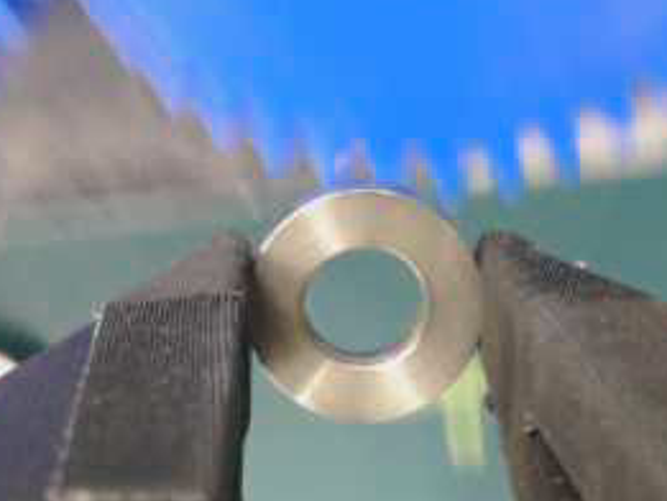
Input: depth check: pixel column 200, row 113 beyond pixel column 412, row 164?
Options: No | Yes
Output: Yes
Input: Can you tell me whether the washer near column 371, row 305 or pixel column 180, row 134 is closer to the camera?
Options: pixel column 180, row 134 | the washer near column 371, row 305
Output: pixel column 180, row 134
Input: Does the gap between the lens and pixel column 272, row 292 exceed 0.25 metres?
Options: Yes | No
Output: No
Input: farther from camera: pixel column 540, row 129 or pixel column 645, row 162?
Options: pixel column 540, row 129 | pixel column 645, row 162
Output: pixel column 645, row 162
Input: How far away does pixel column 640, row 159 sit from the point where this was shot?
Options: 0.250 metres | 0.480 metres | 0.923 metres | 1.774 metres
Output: 0.250 metres
